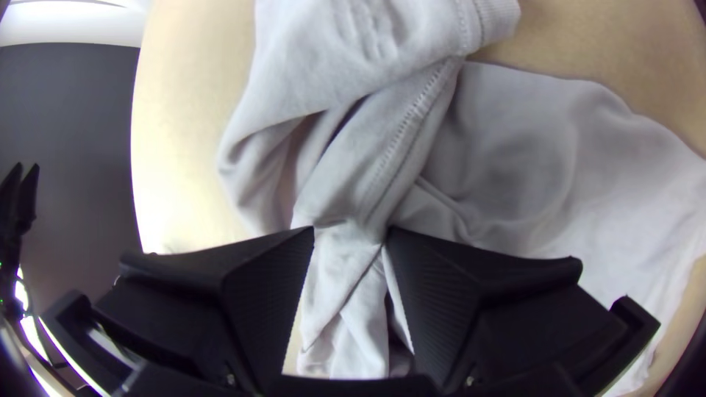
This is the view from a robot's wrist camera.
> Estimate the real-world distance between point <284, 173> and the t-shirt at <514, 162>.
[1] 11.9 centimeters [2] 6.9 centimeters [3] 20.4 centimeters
1
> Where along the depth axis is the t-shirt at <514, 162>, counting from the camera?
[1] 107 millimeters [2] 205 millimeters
1
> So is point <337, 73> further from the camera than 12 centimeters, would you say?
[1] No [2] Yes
1
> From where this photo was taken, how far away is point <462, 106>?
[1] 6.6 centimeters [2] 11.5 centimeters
2
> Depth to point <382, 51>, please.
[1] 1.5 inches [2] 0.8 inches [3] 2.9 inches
3
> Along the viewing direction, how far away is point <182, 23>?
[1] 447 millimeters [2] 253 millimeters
2
